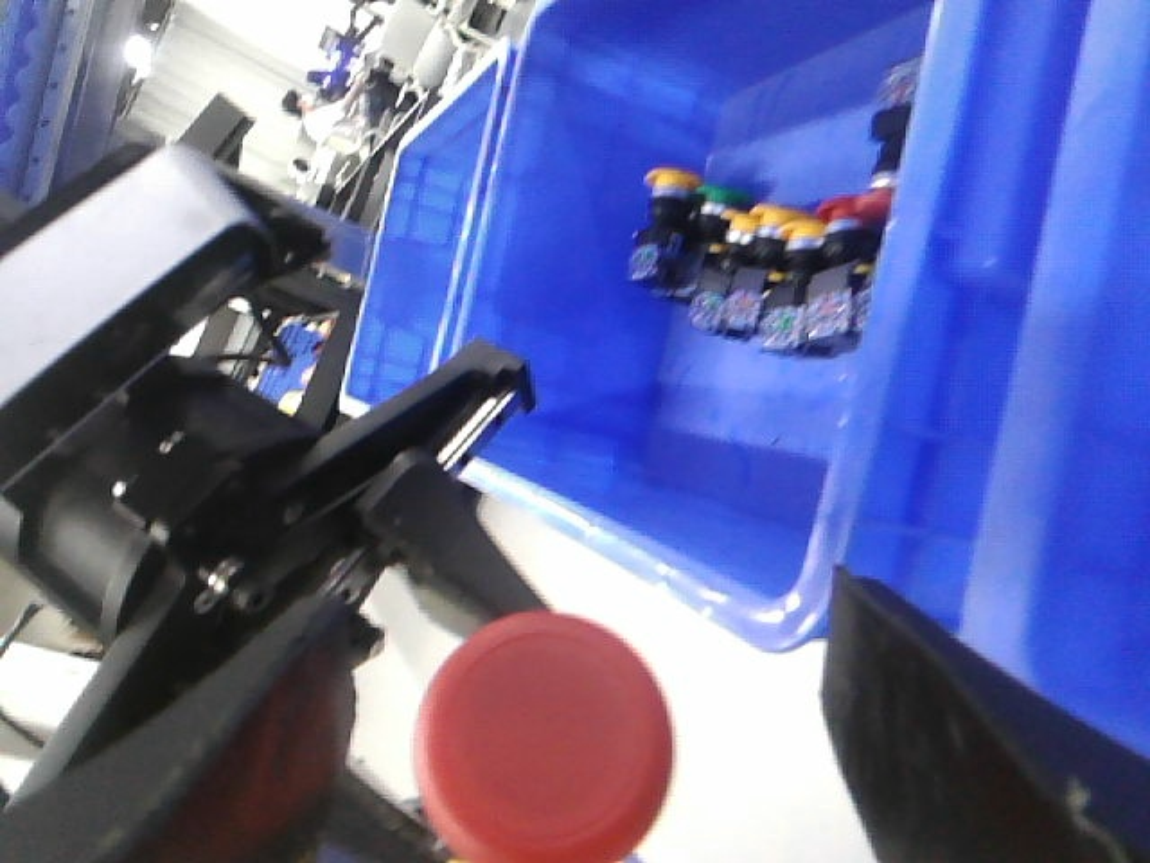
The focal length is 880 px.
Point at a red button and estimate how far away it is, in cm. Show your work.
Pixel: (545, 747)
Opposite edges: (417, 737), (671, 737)
Span in the image = 671 - 417 = 254 px
Physical span: about 3.5 cm
Distance = focal length * physical span / span in the image = 880 * 3.5 / 254 = 12.1 cm
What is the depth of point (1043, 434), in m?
0.170
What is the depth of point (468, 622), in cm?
20.9
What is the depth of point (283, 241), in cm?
19.5
